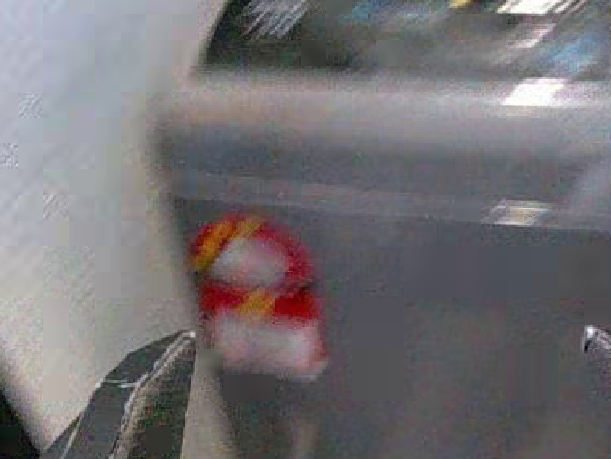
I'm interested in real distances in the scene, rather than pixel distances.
From the point at column 57, row 166 to the point at column 24, row 24 it is 0.085 m.
The point at column 20, row 305 and the point at column 240, row 287 sit about 0.136 m from each other.
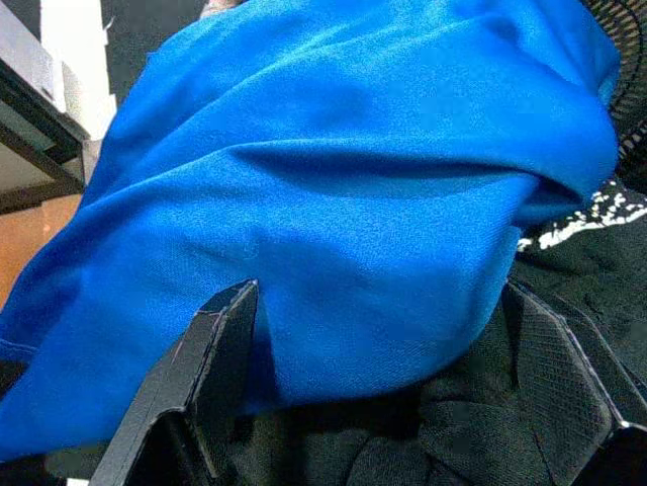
From the point at column 366, row 337 to the point at column 168, row 84 it is 0.119 m.
The point at column 206, row 114 and the point at column 106, row 293 sit about 0.064 m from each other.
